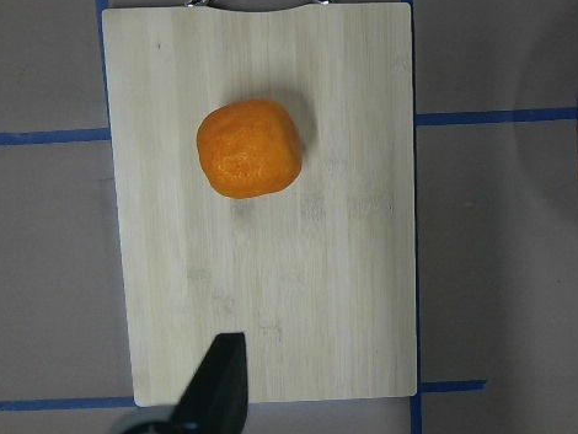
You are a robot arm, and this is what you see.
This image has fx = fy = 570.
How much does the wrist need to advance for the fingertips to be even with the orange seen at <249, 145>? Approx. 246 millimeters.
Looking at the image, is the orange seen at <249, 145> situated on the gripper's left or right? I'm going with left.
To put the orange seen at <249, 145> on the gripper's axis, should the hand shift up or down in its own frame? The gripper should go up.
